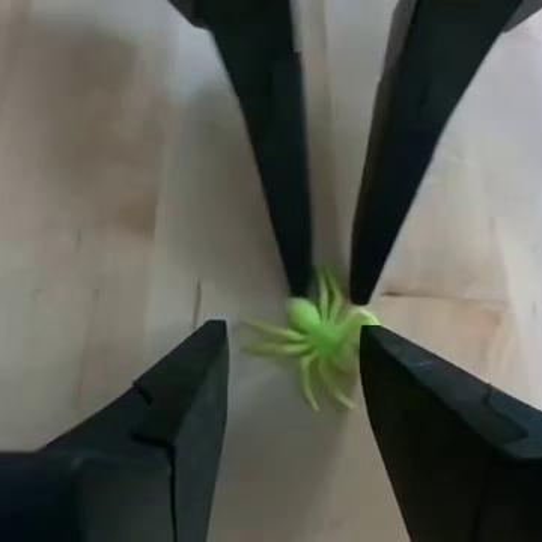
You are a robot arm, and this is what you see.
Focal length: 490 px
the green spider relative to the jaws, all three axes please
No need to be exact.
Right 2mm, up 3mm, forward 0mm
